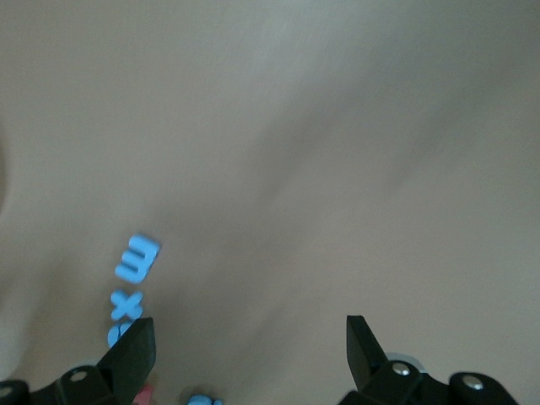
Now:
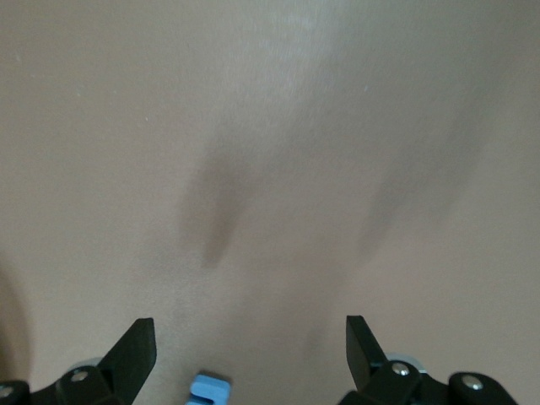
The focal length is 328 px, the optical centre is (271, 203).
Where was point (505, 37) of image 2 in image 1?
[421, 24]
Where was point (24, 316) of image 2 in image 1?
[2, 159]
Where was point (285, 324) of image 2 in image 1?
[209, 209]
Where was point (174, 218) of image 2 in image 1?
[138, 106]
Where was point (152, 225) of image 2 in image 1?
[119, 108]
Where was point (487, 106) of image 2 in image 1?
[396, 75]
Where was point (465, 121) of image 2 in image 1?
[377, 83]
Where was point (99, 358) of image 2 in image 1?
[59, 205]
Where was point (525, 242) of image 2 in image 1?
[401, 187]
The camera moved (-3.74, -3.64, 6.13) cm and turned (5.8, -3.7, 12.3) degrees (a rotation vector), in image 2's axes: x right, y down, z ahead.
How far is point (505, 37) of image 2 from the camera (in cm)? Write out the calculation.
In image 1: (421, 24)
Lens distortion: small
Without the rotation = (421, 24) rotated by (-5.8, 3.7, -12.3) degrees = (401, 32)
Disparity in x = 401 - 505 = -104 px
Pixels from centre = 401 - 271 = 130 px
Depth = (focal length * move right - pixels from centre * move ahead) / disparity = (328 * (-3.74) - 130 * 6.13) / (-104) = (-1226.72 - 796.9) / (-104) = -2023.62 / (-104) = 19.5 cm
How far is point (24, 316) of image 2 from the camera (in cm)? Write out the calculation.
In image 1: (2, 159)
Lens distortion: small
Without the rotation = (2, 159) rotated by (-5.8, 3.7, -12.3) degrees = (36, 247)
Disparity in y = 247 - 316 = -69 px
Pixels from centre = 247 - 203 = 44 px
Depth = (focal length * move down - pixels from centre * move ahead) / disparity = (328 * (-3.64) - 44 * 6.13) / (-69) = (-1193.92 - 269.72) / (-69) = -1463.64 / (-69) = 21.2 cm
